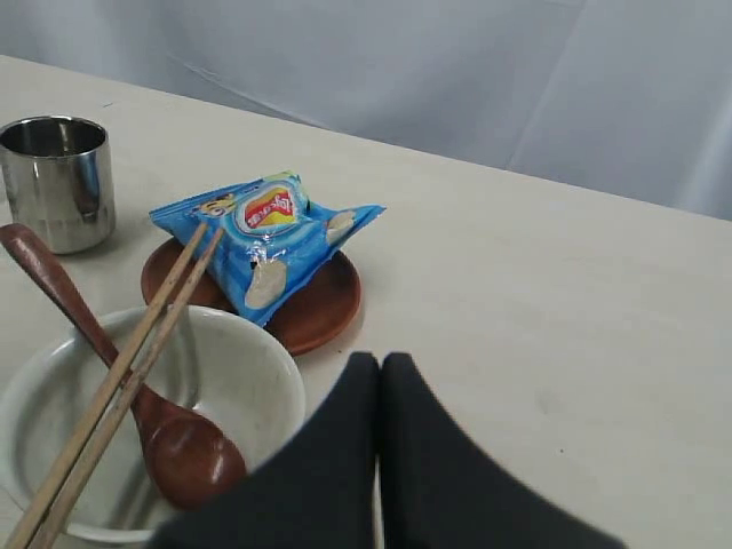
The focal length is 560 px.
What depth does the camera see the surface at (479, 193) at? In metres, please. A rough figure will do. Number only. 0.61
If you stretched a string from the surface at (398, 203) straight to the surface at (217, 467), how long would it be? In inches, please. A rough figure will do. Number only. 14
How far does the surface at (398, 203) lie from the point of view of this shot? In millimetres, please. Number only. 566
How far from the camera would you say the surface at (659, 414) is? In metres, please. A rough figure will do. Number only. 0.39
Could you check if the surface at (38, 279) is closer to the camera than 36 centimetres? yes
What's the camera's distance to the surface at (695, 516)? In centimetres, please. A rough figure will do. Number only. 33
